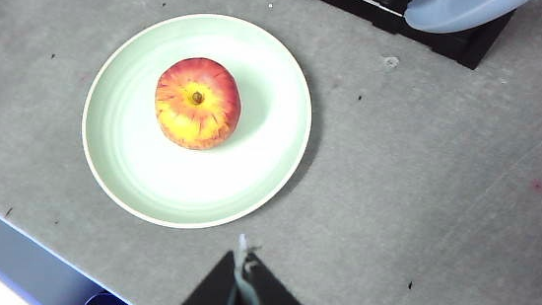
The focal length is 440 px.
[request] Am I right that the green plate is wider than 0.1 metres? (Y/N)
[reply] Y
